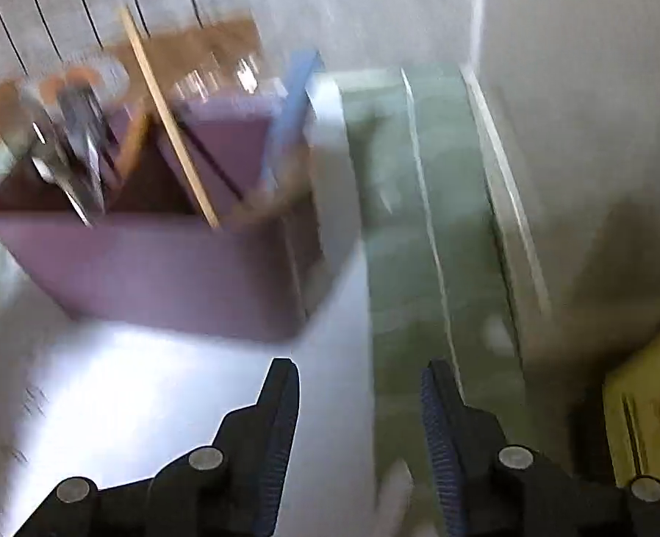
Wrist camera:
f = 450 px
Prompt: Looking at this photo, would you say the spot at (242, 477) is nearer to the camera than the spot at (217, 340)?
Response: Yes

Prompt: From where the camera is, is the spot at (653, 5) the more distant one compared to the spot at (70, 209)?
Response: No

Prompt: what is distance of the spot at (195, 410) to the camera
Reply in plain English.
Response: The depth at the spot at (195, 410) is 23.7cm.

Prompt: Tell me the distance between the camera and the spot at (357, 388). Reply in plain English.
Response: From the viewpoint of this photo, the spot at (357, 388) is 23.5cm away.

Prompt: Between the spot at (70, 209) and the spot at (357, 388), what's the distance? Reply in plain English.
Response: In the real scene, the spot at (70, 209) and the spot at (357, 388) are separated by 21.6cm, point to point.

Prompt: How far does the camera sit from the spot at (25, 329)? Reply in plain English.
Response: The depth at the spot at (25, 329) is 27.8cm.

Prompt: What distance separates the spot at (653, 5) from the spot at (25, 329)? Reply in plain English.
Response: The straight-line distance between the spot at (653, 5) and the spot at (25, 329) is 38.5cm.

